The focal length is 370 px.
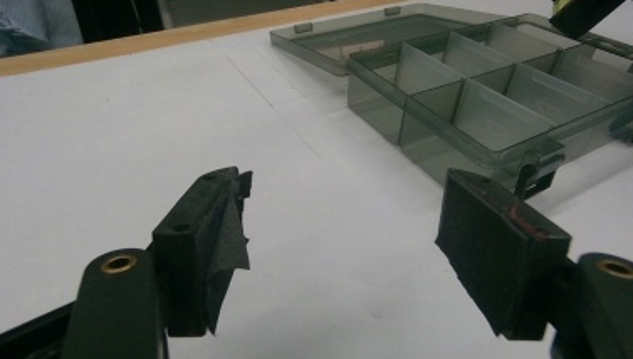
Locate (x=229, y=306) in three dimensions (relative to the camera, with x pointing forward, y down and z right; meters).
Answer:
(0.159, 0.056, -0.038)

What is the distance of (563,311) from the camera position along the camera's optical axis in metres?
0.066

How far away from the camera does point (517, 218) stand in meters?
0.074

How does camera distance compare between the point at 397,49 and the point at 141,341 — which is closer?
the point at 141,341

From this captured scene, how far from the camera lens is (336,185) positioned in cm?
21.8

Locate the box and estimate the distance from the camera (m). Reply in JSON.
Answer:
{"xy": [454, 145], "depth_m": 0.191}

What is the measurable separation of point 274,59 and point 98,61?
16.8 centimetres

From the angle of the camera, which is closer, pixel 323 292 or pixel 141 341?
pixel 141 341

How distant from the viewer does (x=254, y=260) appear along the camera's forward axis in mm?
177

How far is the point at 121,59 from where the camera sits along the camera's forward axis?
340 mm

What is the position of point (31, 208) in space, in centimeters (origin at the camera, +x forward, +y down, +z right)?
(19.7, 1.6, -15.9)

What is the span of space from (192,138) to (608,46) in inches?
12.66

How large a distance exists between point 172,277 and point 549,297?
7.2 centimetres

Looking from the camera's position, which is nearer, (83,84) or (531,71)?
(531,71)

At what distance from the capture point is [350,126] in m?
0.264

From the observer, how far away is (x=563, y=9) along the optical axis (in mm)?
254

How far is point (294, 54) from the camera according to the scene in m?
0.339

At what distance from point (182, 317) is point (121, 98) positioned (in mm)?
268
